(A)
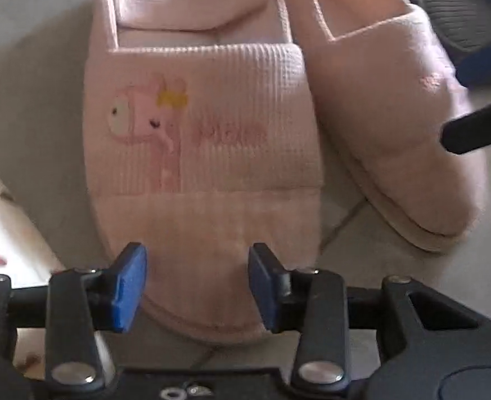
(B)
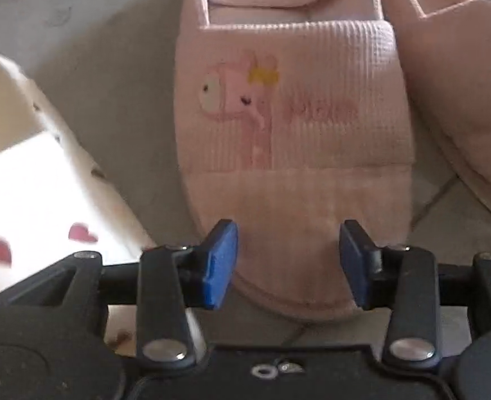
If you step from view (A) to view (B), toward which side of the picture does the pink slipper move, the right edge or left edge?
right edge
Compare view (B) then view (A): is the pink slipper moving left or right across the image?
left
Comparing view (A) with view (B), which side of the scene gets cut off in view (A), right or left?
left
